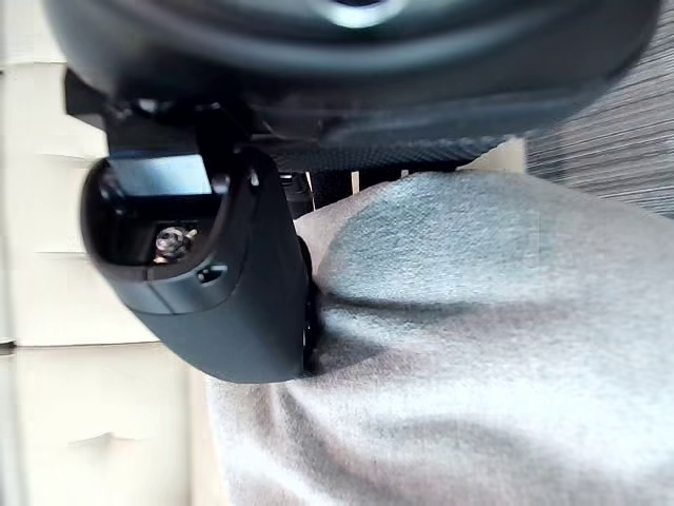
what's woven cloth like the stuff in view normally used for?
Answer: clothing, bedding or upholstery
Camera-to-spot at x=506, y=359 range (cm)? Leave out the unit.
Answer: 7.8
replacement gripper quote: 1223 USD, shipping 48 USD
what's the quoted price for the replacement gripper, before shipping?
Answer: The replacement gripper is quoted at 1223 USD.
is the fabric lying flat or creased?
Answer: creased, with visible folds
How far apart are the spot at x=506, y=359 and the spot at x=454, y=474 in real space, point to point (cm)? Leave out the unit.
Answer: 3.1
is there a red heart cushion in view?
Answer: No, there's no red heart cushion in view.
